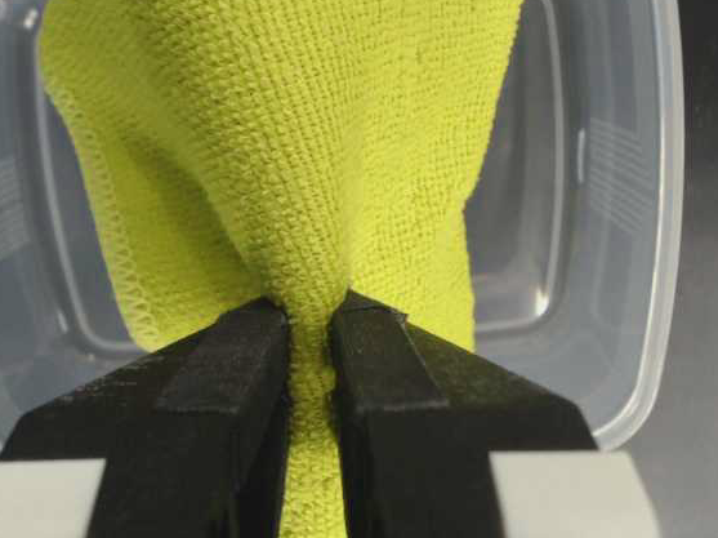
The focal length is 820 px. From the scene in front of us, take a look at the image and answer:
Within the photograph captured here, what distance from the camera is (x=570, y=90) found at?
0.266m

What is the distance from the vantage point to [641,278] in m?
0.235

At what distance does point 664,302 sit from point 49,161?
0.191 meters

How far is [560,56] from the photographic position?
26.4cm

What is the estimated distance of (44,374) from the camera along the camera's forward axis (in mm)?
266

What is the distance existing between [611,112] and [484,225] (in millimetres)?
56

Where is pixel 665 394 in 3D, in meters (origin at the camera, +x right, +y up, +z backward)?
(0.114, -0.047, -0.310)

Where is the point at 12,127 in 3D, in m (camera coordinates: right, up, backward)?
(-0.109, 0.044, -0.253)

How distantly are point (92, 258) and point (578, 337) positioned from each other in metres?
0.163

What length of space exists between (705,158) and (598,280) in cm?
6.4

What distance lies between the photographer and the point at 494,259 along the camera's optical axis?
0.931ft

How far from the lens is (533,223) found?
0.279 metres

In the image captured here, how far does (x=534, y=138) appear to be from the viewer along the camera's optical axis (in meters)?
0.273

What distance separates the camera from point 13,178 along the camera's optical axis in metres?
0.255

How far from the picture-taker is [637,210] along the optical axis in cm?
23.6

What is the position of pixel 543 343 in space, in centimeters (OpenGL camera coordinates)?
(6.3, -2.6, -28.3)

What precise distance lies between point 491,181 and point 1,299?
0.163 m

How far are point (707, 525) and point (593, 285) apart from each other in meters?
0.126
